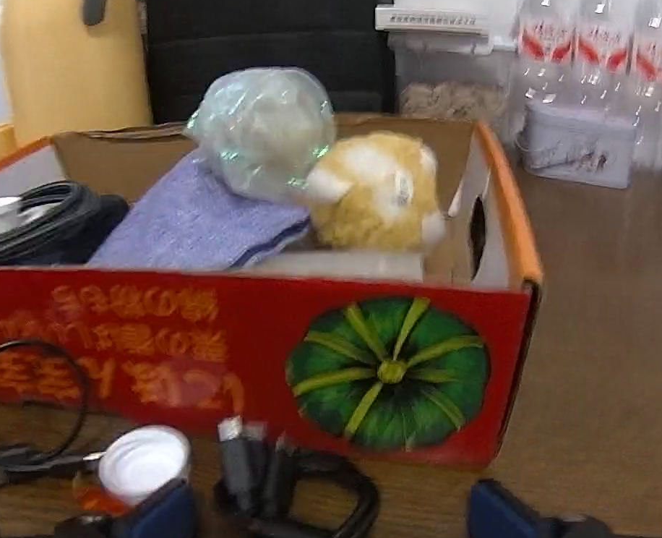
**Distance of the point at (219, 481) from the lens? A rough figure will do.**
It's roughly 6 inches from the lens.

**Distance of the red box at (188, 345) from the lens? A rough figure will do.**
It's roughly 6 inches from the lens.

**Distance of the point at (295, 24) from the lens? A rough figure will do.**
It's roughly 20 inches from the lens.

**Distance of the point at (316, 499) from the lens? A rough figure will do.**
It's roughly 6 inches from the lens.

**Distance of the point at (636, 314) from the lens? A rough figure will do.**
It's roughly 10 inches from the lens.

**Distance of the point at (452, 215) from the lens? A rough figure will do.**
It's roughly 14 inches from the lens.

